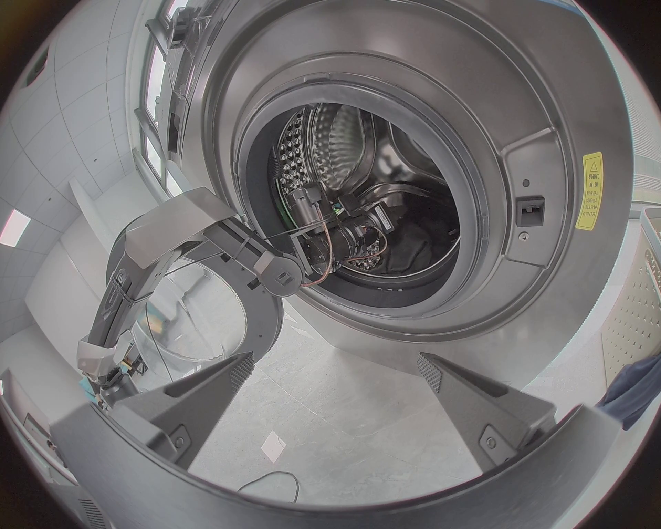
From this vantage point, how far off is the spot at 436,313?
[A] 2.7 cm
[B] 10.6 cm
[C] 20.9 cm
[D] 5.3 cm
[C] 20.9 cm
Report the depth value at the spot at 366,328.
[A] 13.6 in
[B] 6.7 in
[A] 13.6 in
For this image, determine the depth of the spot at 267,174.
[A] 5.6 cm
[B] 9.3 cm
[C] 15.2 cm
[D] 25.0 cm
[D] 25.0 cm
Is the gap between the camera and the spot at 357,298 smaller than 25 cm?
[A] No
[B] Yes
[A] No
